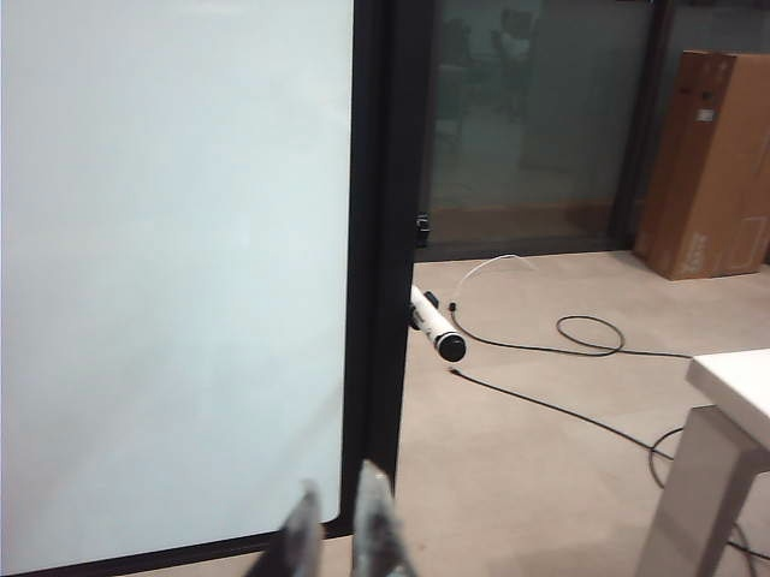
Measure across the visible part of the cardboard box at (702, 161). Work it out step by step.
Actual size ≈ 102.1 cm
Edges: (702, 51), (702, 278)
Size in pixels = 278 − 51 = 227 px
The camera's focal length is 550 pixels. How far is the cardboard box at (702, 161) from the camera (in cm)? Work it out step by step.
Distance from the camera = focal length × actual size ÷ size in pixels = 550 × 102.1 ÷ 227 = 247.4 cm
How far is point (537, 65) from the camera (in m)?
2.32
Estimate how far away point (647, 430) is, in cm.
156.9
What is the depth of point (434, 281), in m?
2.42
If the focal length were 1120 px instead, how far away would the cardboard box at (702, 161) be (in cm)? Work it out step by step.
Distance from the camera = focal length × actual size ÷ size in pixels = 1120 × 102.1 ÷ 227 = 503.8 cm
